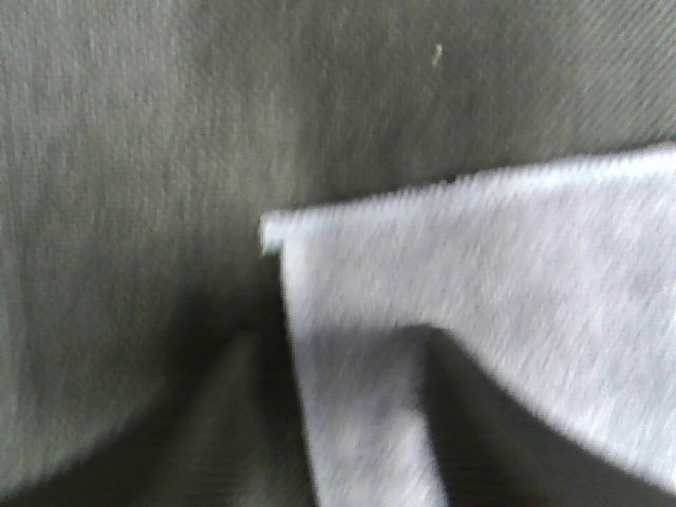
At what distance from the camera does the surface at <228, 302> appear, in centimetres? about 12.0 centimetres
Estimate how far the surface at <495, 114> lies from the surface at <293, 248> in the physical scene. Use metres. about 0.055 metres
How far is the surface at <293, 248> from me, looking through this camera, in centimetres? about 11.9 centimetres
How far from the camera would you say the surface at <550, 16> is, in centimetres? about 11.5 centimetres
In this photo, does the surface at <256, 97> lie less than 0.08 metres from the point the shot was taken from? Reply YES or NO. NO
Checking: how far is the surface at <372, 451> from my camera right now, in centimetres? about 12.5 centimetres
